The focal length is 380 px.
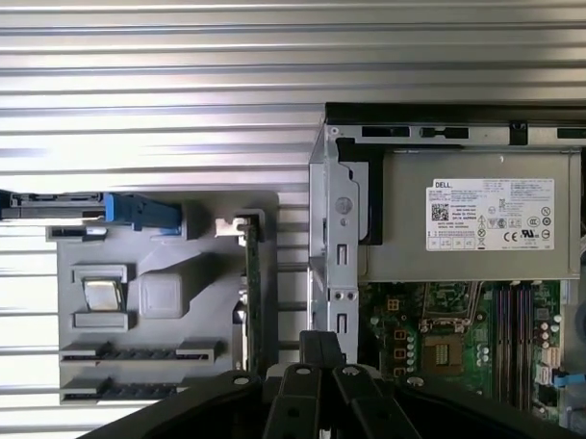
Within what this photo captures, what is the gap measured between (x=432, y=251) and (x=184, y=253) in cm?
23.9

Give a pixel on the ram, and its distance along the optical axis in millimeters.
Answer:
[139,352], 361 millimeters

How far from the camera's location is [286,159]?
1.242 feet

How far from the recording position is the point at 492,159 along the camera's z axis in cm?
22.5

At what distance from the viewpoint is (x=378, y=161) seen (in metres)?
0.21

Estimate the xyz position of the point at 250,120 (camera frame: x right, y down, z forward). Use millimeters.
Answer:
(-42, -98, 378)

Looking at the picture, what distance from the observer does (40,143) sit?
0.38m

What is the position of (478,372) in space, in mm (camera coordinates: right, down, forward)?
(183, 150, 369)

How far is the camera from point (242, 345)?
0.980 feet

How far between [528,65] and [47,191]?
0.50 metres

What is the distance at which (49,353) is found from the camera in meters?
0.38

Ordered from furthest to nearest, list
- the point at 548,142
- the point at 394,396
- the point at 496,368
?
the point at 496,368 → the point at 548,142 → the point at 394,396

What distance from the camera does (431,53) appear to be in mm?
380

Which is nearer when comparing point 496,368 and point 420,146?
point 420,146

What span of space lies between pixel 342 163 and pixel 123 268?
0.25m

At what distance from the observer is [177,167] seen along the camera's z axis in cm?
37.8

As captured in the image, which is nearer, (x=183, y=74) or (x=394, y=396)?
(x=394, y=396)

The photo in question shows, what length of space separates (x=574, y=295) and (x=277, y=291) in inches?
11.67
